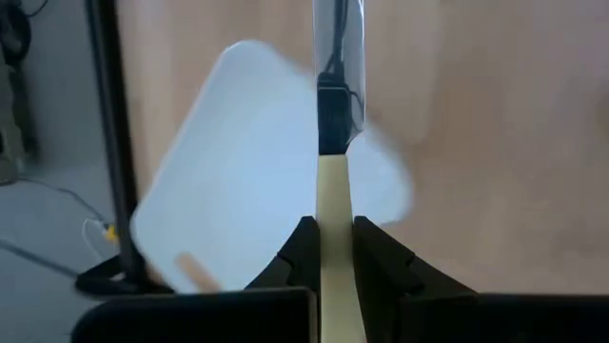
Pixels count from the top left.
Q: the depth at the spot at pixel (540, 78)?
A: 19 centimeters
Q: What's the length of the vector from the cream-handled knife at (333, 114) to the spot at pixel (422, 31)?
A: 15 centimeters
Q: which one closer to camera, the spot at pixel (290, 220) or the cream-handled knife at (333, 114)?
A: the cream-handled knife at (333, 114)
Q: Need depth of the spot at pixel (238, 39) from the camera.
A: 25 centimeters
